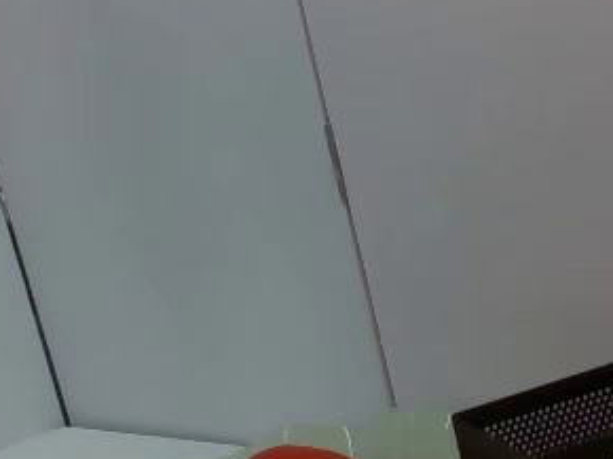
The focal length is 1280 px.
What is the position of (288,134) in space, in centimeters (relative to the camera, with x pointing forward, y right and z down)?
(76.2, -1.1, -5.6)

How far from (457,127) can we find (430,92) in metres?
0.025

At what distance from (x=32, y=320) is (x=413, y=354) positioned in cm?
42.1

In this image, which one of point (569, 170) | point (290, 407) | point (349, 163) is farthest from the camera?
point (290, 407)

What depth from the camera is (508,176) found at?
0.652 meters

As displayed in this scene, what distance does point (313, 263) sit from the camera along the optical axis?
30.61 inches

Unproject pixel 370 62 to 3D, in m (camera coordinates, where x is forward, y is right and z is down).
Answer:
(0.697, 0.034, -0.089)

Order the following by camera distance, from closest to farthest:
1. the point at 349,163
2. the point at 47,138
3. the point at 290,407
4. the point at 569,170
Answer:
the point at 569,170 → the point at 349,163 → the point at 290,407 → the point at 47,138

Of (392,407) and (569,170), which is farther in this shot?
(392,407)

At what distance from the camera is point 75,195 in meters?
0.949

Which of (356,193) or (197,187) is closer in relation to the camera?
(356,193)

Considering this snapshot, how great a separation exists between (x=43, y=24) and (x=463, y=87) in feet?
1.236

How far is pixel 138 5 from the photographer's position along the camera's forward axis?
0.828 m

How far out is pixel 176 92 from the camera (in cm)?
82.7

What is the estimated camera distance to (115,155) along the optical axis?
89.7 centimetres

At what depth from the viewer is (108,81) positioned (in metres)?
0.875

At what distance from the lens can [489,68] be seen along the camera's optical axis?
2.101ft

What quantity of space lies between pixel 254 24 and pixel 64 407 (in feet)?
1.451

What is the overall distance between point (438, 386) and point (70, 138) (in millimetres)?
355

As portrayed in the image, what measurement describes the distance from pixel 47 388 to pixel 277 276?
33.4 centimetres

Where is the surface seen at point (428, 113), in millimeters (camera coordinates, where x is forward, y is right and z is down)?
(677, 63, -60)

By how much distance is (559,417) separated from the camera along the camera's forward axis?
0.492 m
